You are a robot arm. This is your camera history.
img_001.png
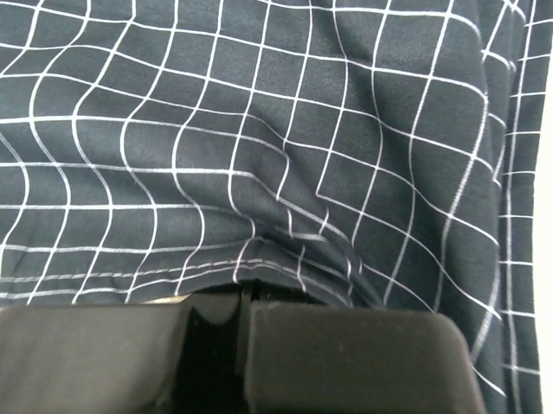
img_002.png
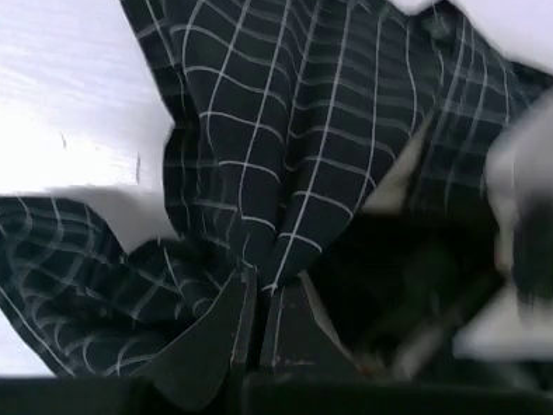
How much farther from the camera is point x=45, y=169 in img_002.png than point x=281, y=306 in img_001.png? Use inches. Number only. 11.6
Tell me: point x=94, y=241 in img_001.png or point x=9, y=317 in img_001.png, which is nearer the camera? point x=9, y=317 in img_001.png
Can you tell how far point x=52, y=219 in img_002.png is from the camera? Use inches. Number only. 12.7
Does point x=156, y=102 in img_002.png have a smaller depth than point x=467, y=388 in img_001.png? No.
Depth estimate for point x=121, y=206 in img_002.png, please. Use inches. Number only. 13.4
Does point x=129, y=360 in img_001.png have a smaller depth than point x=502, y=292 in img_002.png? Yes.
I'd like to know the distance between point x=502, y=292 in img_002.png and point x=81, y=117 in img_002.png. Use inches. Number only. 10.1
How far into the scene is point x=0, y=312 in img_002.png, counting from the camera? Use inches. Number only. 13.0
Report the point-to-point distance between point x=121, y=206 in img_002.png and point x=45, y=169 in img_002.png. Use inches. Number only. 1.9
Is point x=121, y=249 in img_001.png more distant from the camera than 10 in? No.
